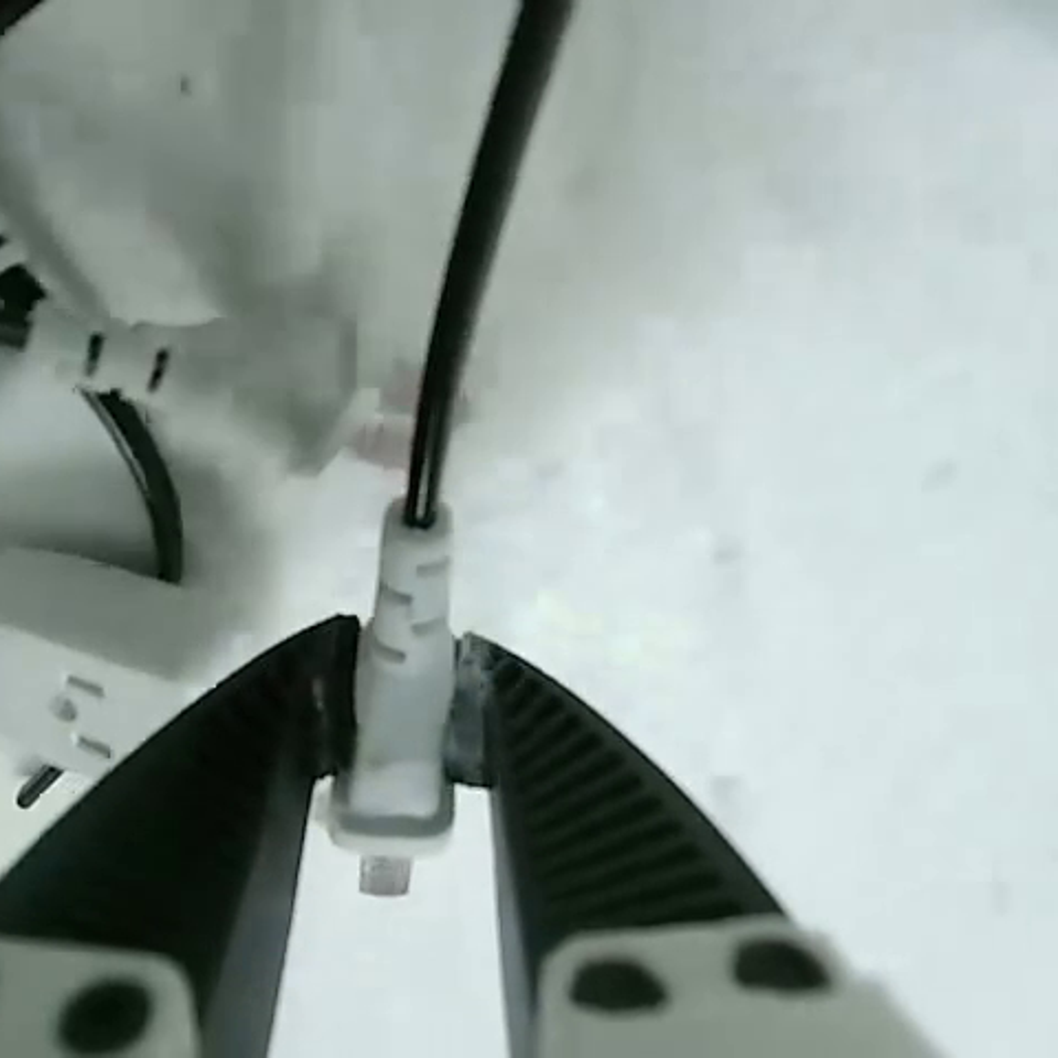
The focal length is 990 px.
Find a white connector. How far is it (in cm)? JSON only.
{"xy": [391, 805], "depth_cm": 11.7}
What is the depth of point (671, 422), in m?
0.13
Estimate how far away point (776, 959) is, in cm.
7.5
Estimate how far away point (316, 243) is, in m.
0.13
